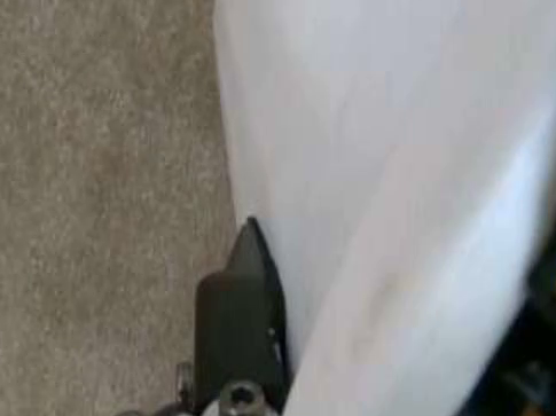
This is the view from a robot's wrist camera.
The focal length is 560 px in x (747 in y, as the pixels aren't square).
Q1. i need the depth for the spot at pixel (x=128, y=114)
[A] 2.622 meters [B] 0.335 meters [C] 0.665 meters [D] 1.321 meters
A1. B

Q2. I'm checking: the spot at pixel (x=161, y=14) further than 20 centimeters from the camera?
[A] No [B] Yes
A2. B

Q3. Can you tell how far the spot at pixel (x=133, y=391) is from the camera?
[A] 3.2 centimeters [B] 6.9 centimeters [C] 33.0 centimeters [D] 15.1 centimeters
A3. C

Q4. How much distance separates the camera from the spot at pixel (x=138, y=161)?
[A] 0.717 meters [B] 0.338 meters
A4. B

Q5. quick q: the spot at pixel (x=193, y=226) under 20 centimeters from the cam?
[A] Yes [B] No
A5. B

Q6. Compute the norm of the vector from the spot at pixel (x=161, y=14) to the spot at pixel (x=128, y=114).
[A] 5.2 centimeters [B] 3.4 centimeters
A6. A

